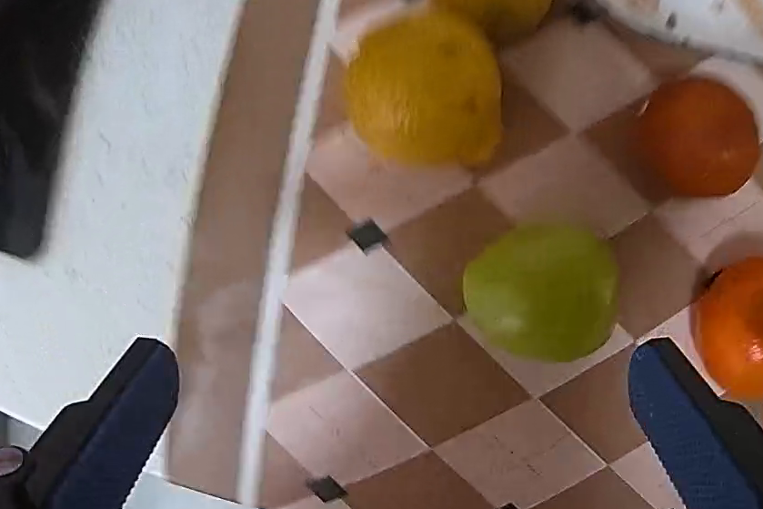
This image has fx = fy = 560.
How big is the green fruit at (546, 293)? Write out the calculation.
Physical span ≈ 5.6 cm
Edge pixels: (464, 293), (616, 293)
Span in the image = 616 - 464 = 152 px
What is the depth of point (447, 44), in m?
0.192
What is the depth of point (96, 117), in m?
0.258
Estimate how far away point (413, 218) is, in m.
0.238
